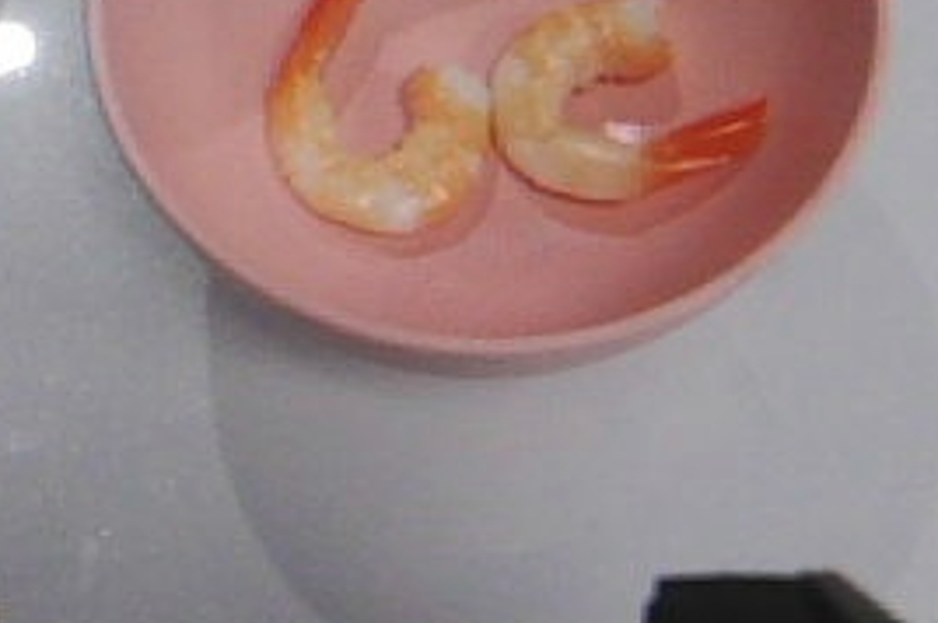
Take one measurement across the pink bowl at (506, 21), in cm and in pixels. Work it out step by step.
True span ≈ 13.3 cm
Endpoints: (89, 21), (883, 21)
Apparent span = 883 − 89 = 794 px
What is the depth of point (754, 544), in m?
0.311
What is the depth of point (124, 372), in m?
0.331
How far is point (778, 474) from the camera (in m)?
0.317
